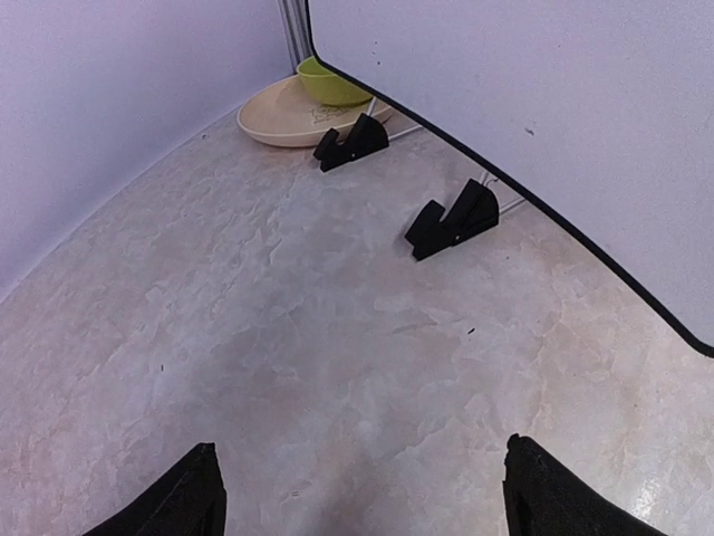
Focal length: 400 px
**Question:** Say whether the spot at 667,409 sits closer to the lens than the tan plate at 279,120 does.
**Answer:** yes

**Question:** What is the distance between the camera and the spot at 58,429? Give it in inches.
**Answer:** Its depth is about 8.1 inches.

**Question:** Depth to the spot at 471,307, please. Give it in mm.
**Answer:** Roughly 234 millimetres.

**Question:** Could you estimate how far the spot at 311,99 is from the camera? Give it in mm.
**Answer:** Somewhere near 465 millimetres.

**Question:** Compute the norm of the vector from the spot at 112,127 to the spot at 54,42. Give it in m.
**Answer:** That's roughly 0.137 metres.

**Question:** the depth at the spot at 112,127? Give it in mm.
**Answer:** Estimated at 406 millimetres.

